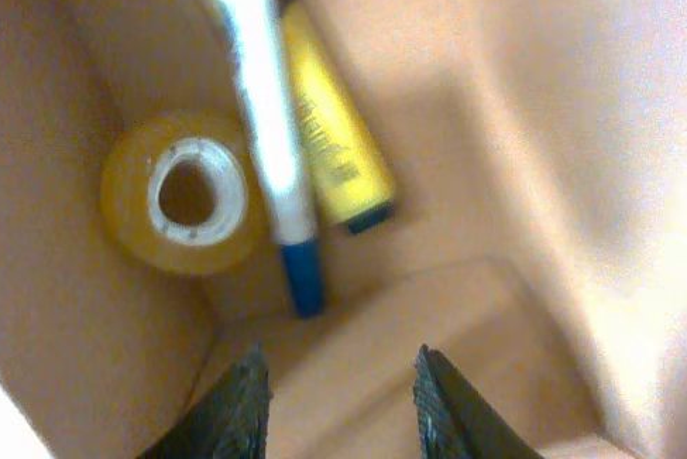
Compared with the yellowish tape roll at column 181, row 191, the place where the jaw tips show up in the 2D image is lower.
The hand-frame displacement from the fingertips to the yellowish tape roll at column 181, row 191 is 57 mm left, 9 mm up and 74 mm forward.
